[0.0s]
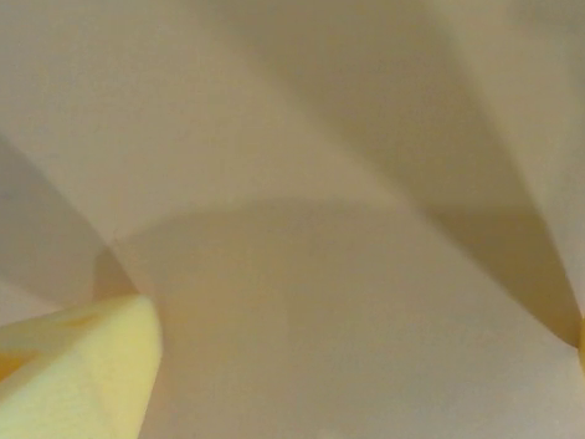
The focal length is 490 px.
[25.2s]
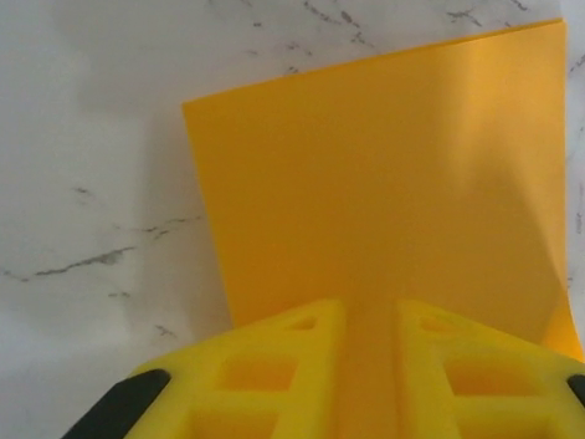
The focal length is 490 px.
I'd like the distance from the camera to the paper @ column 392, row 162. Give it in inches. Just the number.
3.8
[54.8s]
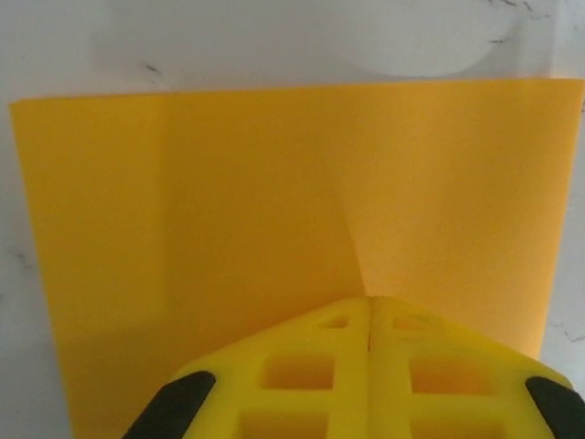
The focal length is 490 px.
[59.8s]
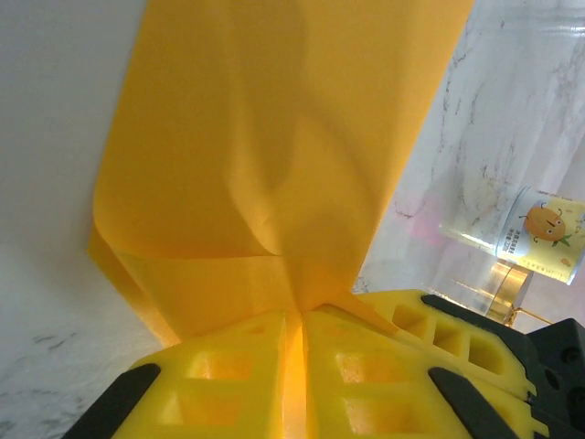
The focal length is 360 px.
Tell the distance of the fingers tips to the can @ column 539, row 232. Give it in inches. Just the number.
12.0
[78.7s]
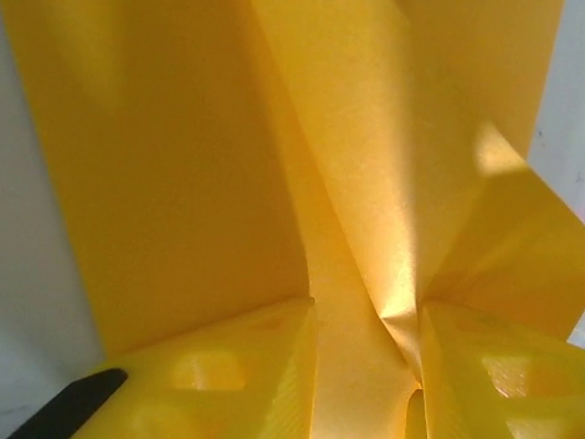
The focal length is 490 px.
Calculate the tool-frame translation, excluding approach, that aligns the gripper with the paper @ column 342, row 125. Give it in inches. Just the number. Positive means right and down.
(-0.2, -1.6)
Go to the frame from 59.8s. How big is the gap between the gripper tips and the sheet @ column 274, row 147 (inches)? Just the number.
1.9
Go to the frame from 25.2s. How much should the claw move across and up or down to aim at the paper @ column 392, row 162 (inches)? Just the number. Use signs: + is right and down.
(+0.2, -1.0)
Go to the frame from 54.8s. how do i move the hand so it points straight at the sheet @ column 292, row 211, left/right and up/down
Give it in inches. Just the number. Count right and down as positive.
(-0.5, -1.1)
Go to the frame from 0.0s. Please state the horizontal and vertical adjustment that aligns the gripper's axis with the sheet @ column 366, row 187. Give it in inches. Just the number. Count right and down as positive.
(+0.0, -1.1)
